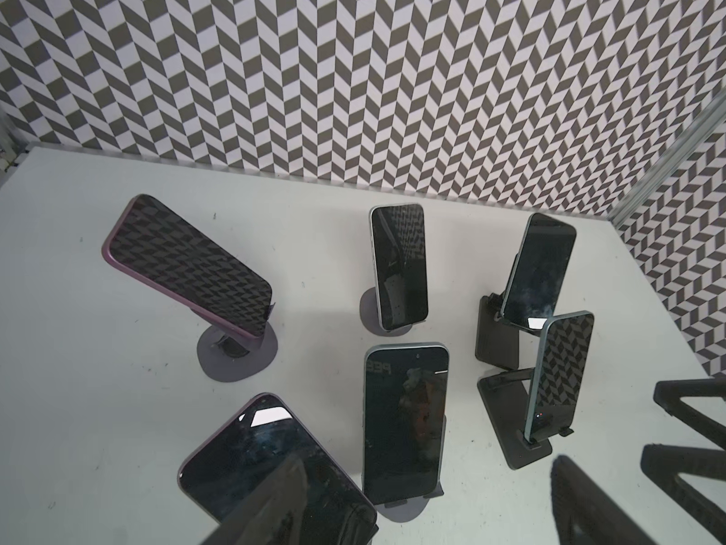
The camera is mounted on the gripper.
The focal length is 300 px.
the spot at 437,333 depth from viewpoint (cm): 45
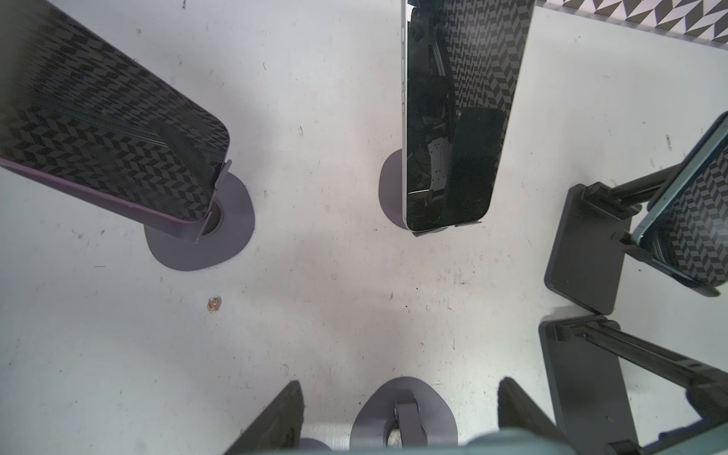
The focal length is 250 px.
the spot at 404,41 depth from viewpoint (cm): 14
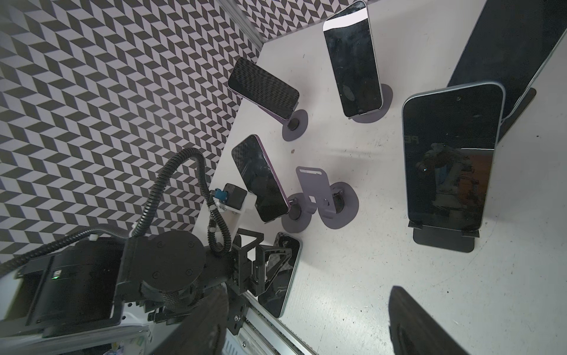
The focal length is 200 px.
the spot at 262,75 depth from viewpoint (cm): 44
